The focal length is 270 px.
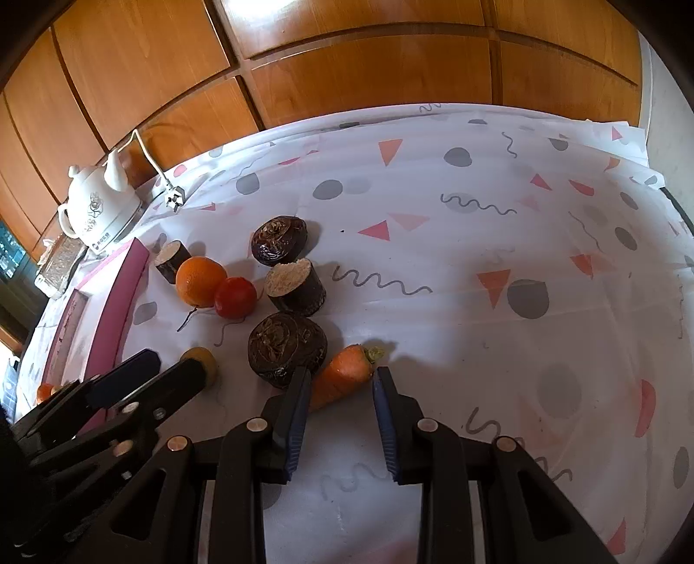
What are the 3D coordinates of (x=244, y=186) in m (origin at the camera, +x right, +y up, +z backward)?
(-0.112, 0.136, -0.275)

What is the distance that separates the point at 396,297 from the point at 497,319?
63mm

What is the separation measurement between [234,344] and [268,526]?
11.3 cm

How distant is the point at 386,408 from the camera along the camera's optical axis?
0.091 meters

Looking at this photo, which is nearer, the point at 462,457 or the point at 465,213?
the point at 462,457

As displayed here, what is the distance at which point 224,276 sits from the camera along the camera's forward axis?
0.591 ft

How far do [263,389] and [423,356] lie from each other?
0.090m

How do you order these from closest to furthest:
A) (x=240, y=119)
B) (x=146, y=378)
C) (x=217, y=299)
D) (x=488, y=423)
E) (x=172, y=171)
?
1. (x=488, y=423)
2. (x=146, y=378)
3. (x=217, y=299)
4. (x=240, y=119)
5. (x=172, y=171)

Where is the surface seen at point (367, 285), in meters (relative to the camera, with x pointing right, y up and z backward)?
(0.017, 0.011, -0.171)

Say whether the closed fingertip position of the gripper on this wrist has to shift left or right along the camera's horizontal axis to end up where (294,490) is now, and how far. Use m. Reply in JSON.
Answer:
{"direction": "left", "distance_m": 0.024}

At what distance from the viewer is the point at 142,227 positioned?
0.978ft

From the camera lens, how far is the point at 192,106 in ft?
1.025

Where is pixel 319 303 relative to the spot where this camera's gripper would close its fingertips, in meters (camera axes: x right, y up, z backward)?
(-0.015, 0.036, -0.038)

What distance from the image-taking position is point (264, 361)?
0.131 metres

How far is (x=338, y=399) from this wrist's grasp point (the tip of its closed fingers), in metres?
0.013

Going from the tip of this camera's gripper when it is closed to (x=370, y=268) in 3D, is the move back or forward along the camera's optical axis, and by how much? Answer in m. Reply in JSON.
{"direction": "forward", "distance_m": 0.049}

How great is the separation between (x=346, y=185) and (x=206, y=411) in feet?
0.752

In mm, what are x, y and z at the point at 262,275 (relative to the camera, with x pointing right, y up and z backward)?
(-60, 21, -198)

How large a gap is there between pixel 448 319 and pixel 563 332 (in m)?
0.076

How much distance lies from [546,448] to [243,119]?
1.731 feet

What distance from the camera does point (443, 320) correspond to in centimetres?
14.3

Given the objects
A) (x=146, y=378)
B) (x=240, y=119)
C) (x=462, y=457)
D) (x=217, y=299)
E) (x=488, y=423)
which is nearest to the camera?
(x=462, y=457)

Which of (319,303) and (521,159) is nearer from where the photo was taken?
(319,303)

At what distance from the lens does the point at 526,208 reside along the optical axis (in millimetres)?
180

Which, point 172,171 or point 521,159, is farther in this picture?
point 172,171

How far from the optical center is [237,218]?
0.837 ft

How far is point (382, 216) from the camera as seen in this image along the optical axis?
0.208 m
